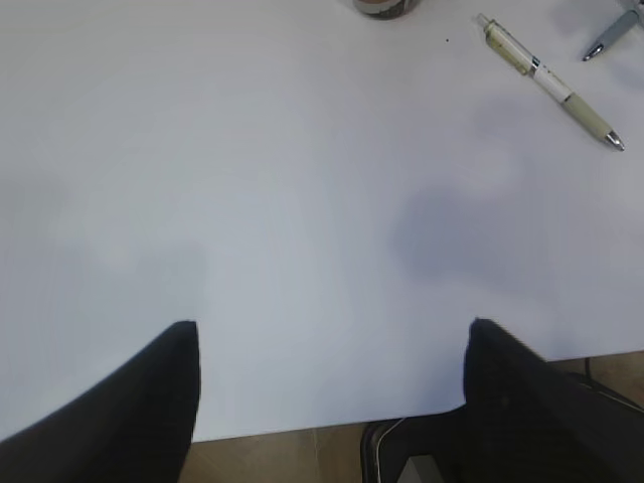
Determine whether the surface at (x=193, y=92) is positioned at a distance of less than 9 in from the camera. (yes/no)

No

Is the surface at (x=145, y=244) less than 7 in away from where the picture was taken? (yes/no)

No

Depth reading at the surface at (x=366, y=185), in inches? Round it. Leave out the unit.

15

